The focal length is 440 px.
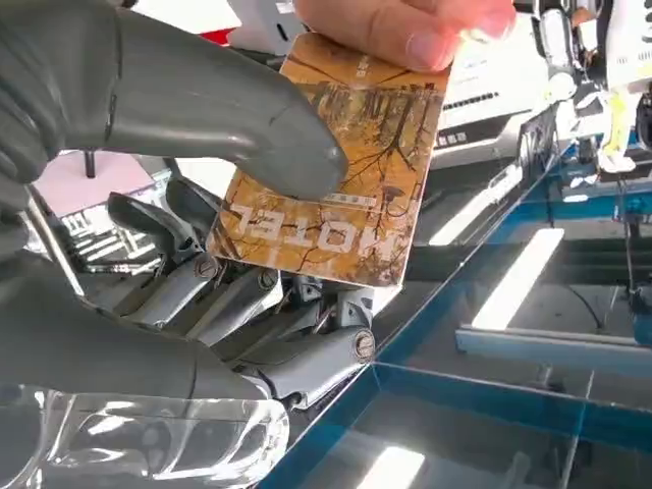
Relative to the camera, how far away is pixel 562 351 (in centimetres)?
215.2

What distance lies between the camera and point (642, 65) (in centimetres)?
150.5

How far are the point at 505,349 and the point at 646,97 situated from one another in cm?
134.3

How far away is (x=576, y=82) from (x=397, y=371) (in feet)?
5.139

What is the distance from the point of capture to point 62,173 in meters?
1.303

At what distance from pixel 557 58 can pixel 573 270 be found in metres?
1.795

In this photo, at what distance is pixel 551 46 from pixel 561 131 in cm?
340.9

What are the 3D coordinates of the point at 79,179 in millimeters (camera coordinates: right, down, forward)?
(-732, -192, 1314)

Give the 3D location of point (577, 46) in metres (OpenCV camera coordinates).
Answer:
(0.998, -0.788, 1.725)

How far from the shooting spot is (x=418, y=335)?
8.212ft

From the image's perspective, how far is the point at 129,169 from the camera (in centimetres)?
140.3

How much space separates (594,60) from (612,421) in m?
1.448

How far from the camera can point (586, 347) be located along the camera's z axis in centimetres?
207.0

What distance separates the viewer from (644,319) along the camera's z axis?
70.67 inches

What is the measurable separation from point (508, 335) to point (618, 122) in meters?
1.163

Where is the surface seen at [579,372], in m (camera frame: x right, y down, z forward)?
(1.244, 0.630, 2.125)

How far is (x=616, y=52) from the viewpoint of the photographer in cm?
155.5

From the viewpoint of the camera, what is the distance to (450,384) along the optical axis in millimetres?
2147
